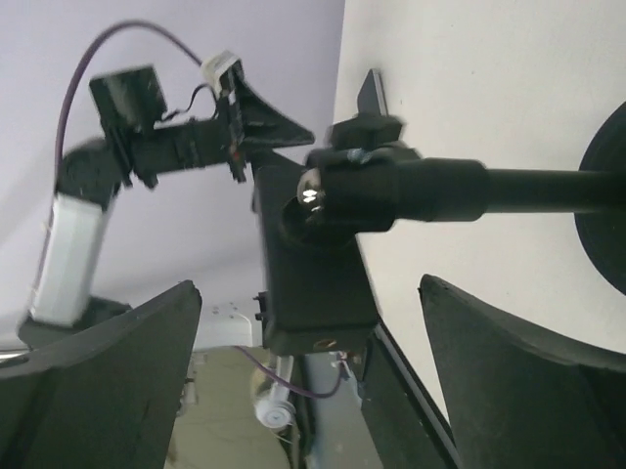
Pixel (610, 107): less than 13cm from camera?
=> No.
Please give distance of pixel (604, 66) from pixel (610, 107). Measure in centimeters.
=> Approx. 2.4cm.
closer one? pixel (604, 66) / pixel (195, 282)
=> Pixel (604, 66).
camera to pixel (521, 144) distance pls
Measure in centimeters.
=> Approx. 26.4cm.
